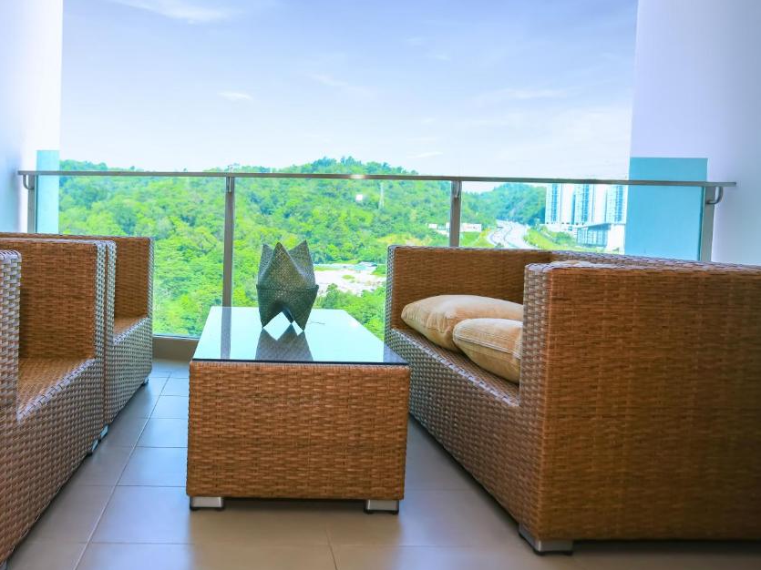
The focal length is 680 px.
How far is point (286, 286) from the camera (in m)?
2.67
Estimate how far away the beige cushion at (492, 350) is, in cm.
230.5
